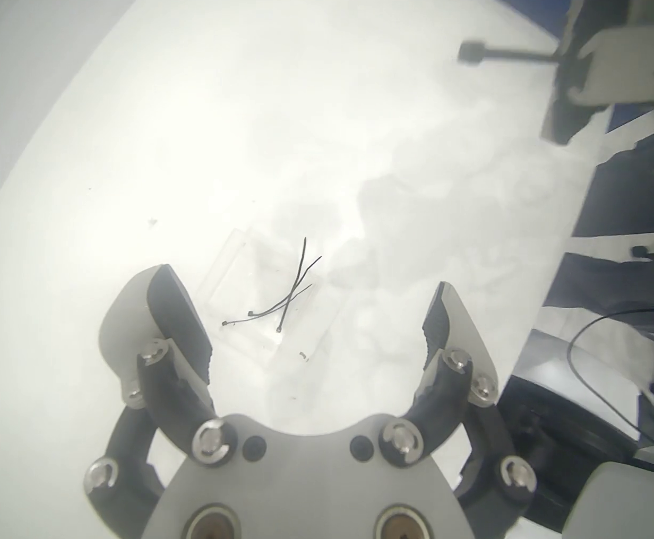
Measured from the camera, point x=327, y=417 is 25.6 centimeters away.
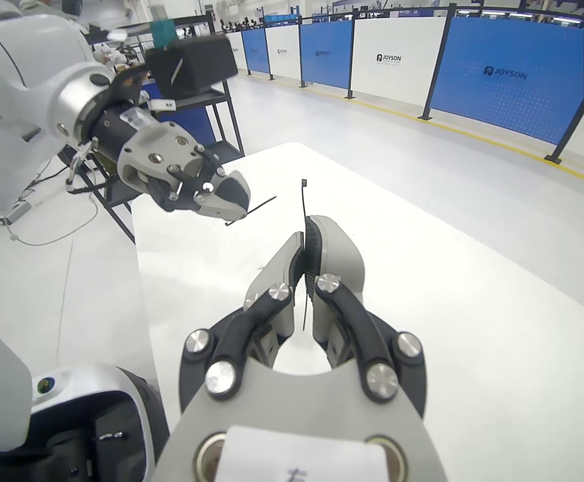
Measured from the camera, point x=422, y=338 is 31.6 centimeters away.
